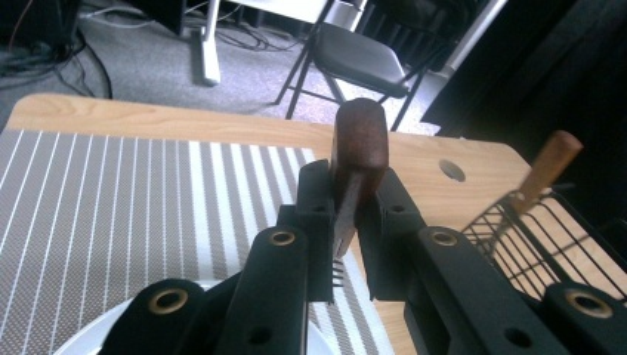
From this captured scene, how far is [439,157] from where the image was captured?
52.9 cm

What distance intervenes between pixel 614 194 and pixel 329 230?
4.867 feet

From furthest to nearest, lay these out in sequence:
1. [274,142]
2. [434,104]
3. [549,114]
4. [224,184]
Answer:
1. [434,104]
2. [549,114]
3. [274,142]
4. [224,184]

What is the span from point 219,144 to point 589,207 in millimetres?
1399

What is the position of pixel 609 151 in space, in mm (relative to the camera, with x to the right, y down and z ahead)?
(1072, -95, 1153)

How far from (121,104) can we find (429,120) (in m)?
1.554

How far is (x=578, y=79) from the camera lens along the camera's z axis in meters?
1.272

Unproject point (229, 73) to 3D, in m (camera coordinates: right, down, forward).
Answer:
(-0.412, -0.516, 1.578)

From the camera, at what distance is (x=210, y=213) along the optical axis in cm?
29.8

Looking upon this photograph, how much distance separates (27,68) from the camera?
1143 millimetres

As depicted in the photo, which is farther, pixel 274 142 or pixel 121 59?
pixel 121 59

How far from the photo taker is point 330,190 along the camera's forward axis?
0.088 m

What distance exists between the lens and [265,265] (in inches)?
2.47

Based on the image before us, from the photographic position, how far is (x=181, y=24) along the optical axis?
1394 mm

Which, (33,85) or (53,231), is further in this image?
(33,85)

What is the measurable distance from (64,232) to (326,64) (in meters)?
0.956

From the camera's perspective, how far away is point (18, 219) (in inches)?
9.24

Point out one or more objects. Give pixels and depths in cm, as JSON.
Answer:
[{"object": "wooden-handled fork", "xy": [358, 157], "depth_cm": 7.7}]
